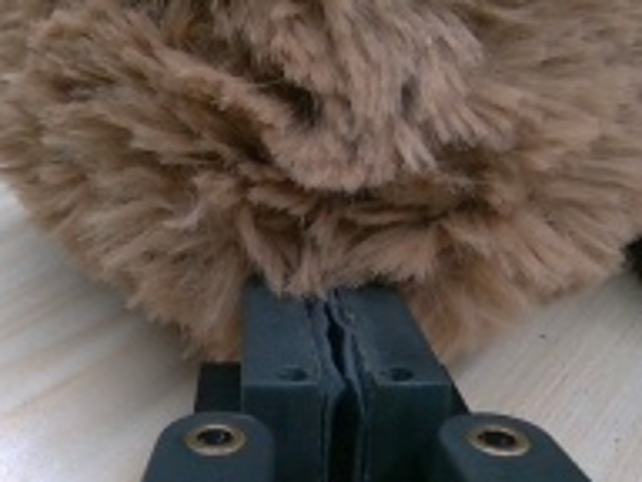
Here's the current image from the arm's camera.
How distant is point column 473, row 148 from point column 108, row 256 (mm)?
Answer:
I'd say 55 millimetres.
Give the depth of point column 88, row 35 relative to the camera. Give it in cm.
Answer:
I'd say 9.0 centimetres.
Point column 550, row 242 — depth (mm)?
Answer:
Close to 103 millimetres.
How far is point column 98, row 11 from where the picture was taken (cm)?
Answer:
That's 8.9 centimetres.
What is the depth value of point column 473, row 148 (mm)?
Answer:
It's about 94 millimetres away.
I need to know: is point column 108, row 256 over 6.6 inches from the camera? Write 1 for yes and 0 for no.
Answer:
0
